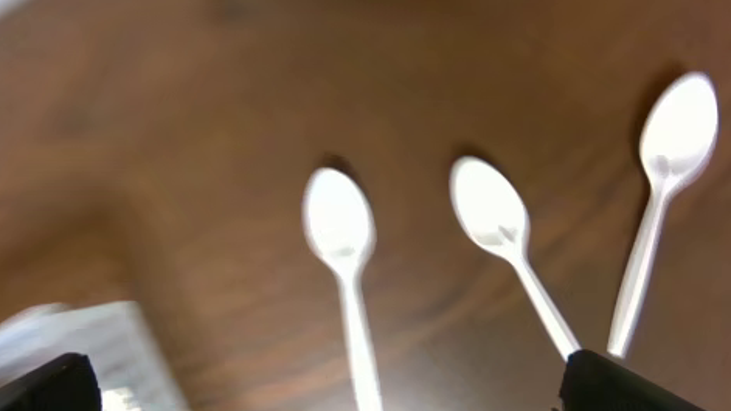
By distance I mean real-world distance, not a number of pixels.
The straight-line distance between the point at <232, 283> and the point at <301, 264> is 1.9 inches.
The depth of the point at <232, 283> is 12.9 inches.
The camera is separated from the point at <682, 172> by 12.2 inches.
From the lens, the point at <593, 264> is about 12.6 inches away.
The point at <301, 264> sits 12.8 inches from the camera.
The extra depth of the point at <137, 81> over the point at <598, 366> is 9.5 inches.
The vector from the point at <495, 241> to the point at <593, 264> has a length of 2.4 inches.
